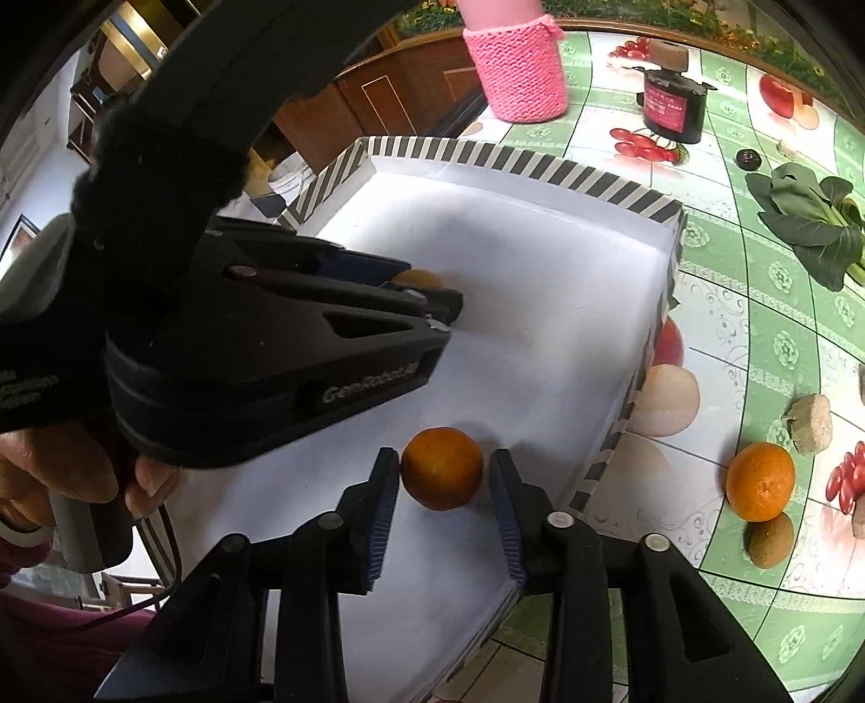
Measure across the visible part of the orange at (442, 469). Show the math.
Actual size ~ 3.2 cm
Opposite edges: (442, 427), (442, 511)
Apparent size = 511 - 427 = 84 px
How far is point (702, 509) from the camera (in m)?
0.099
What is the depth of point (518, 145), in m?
0.220
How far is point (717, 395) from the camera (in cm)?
11.3
